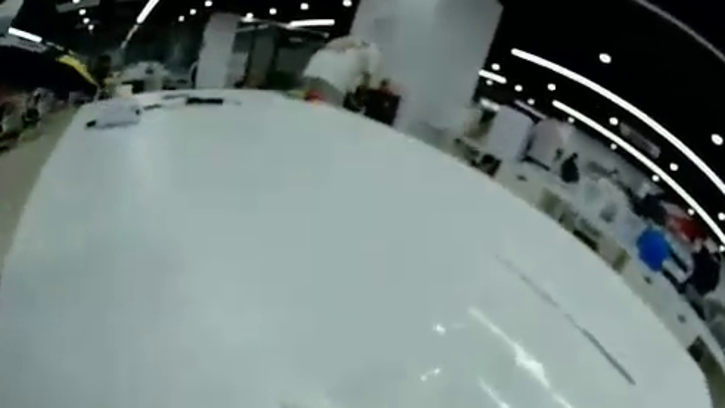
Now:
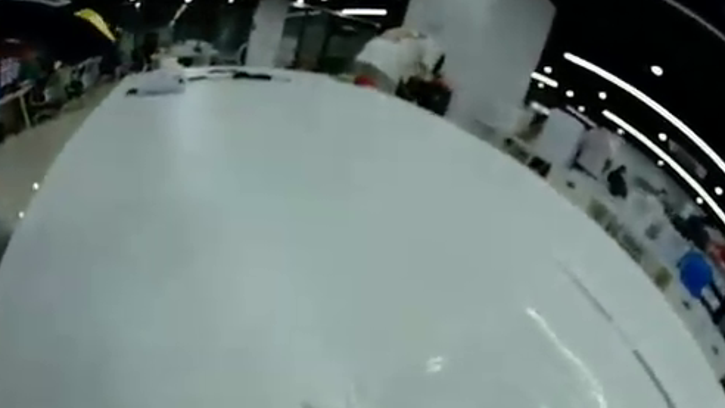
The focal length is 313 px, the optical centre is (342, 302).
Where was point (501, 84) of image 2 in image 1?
[449, 85]
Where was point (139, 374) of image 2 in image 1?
[137, 390]
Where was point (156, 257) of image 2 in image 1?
[137, 288]
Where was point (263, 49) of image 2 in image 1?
[213, 66]
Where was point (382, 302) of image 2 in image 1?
[335, 310]
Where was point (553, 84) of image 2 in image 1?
[501, 80]
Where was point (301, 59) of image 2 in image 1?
[251, 75]
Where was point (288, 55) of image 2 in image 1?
[238, 70]
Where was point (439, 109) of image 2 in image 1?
[388, 117]
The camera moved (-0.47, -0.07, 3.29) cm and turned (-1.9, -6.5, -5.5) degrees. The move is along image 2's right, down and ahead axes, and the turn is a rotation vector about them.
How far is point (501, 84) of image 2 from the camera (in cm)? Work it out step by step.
Same point in image 1: (449, 85)
Lens distortion: too large to triangulate
Depth by eye ≈ 196.1 cm
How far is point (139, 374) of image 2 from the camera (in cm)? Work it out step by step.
Same point in image 1: (137, 390)
Lens distortion: too large to triangulate
Depth by eye ≈ 12.6 cm
